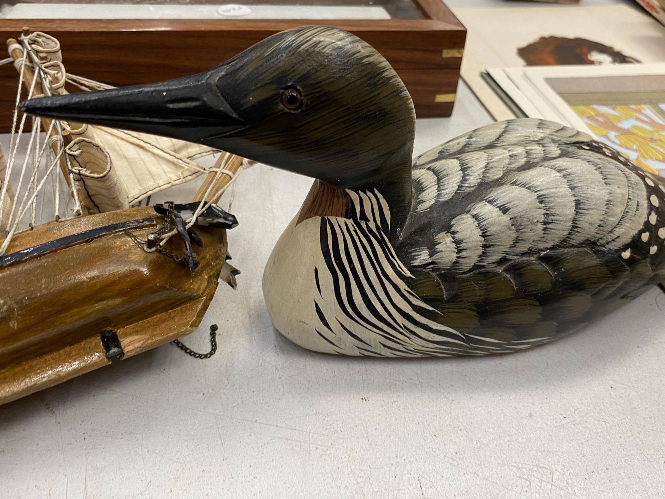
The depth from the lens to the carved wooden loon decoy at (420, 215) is 0.362 m.
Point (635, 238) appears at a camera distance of 0.372 m.
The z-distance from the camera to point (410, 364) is 0.401 m.
